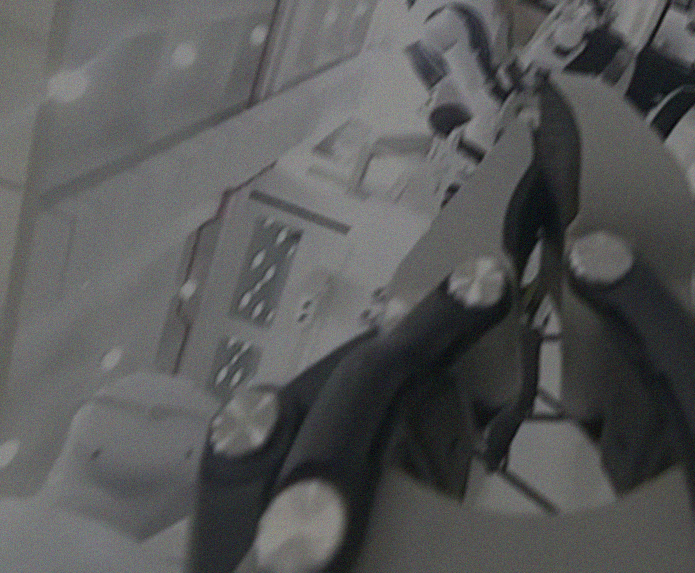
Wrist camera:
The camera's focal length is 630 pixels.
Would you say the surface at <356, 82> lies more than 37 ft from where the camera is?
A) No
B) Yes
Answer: A
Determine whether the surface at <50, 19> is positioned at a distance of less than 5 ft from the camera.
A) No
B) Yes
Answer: A
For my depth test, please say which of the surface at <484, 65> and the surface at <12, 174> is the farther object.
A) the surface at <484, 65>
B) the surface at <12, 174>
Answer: B
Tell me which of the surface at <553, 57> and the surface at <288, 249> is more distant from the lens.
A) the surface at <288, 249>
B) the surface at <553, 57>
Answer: A
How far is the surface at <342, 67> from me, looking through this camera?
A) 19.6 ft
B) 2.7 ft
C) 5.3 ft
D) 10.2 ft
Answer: A
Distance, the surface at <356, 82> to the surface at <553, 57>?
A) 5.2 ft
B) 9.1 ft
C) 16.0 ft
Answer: C
